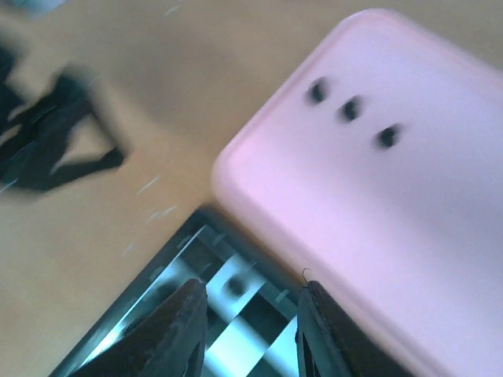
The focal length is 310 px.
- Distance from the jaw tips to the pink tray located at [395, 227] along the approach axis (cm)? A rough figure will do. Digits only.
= 13
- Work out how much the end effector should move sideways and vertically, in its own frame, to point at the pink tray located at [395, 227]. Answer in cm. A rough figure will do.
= right 11; down 6
